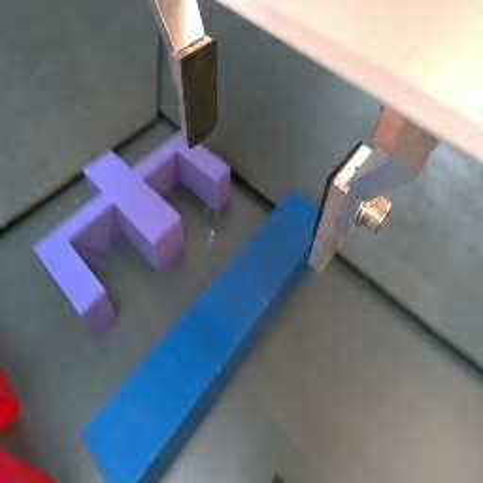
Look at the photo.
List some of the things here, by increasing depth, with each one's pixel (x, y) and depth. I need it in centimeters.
- blue rectangular block: [146, 423]; 15.9 cm
- purple E-shaped block: [127, 200]; 25.0 cm

